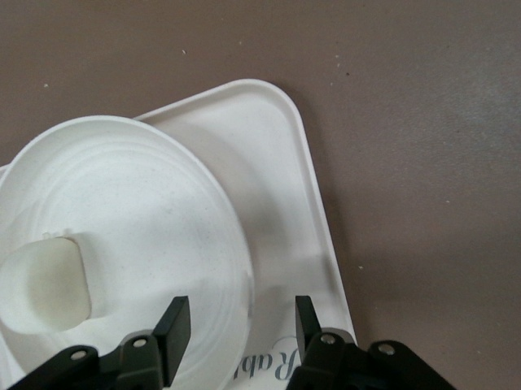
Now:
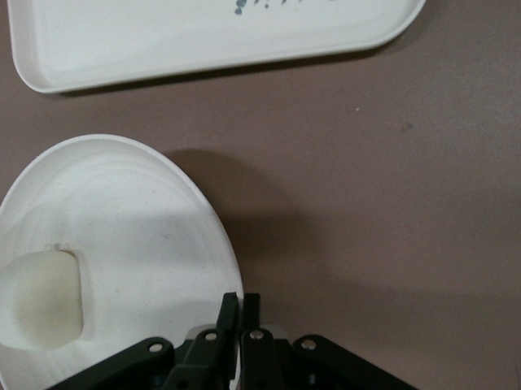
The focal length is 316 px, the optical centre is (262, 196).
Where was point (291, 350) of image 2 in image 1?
on the gripper
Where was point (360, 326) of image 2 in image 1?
out of view
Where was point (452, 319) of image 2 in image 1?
out of view
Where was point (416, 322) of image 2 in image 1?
out of view
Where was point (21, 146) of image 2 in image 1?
out of view
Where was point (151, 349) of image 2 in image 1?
on the gripper
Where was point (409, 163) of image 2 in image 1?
out of view
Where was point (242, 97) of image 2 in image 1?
out of view
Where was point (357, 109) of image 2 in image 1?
out of view
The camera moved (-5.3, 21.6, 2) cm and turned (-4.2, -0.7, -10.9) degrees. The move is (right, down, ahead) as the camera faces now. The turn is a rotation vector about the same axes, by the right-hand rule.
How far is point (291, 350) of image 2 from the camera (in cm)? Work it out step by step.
Same point in image 1: it moves with the camera, so can't triangulate
Estimated depth ≈ 11.1 cm
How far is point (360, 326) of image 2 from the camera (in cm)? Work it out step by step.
Same point in image 1: out of view, so can't triangulate
Estimated depth ≈ 20.0 cm
